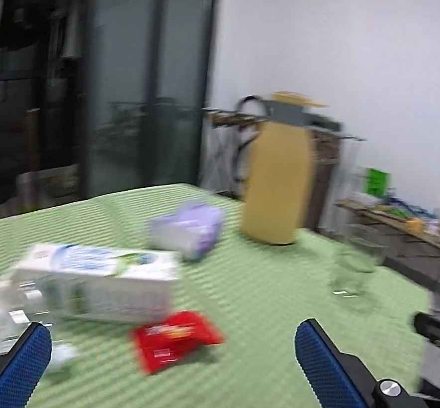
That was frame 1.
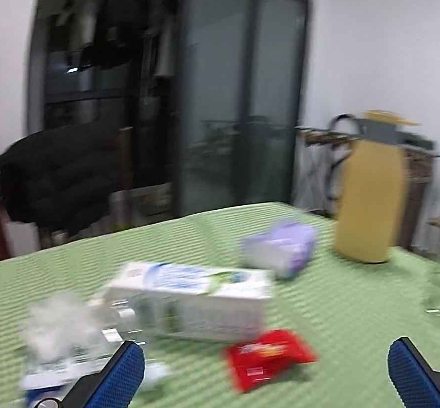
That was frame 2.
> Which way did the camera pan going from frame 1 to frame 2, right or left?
left
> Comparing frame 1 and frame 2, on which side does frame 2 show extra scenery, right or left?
left
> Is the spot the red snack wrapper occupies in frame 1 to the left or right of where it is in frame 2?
left
